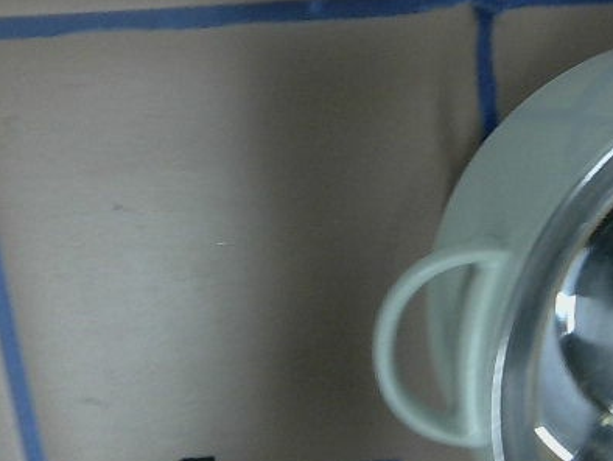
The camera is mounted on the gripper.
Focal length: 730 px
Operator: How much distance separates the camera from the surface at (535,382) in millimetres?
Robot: Looks like 243 mm.
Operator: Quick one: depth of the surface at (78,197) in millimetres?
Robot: The camera is 362 mm from the surface at (78,197).
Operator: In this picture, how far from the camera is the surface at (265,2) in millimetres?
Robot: Its depth is about 335 mm.
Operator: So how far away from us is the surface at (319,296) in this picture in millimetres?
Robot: It's 373 mm away.
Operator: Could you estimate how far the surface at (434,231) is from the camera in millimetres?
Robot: I'd estimate 363 mm.
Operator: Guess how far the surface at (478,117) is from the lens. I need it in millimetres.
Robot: It's roughly 346 mm from the lens.
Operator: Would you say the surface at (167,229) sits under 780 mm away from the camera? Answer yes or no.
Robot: Yes.
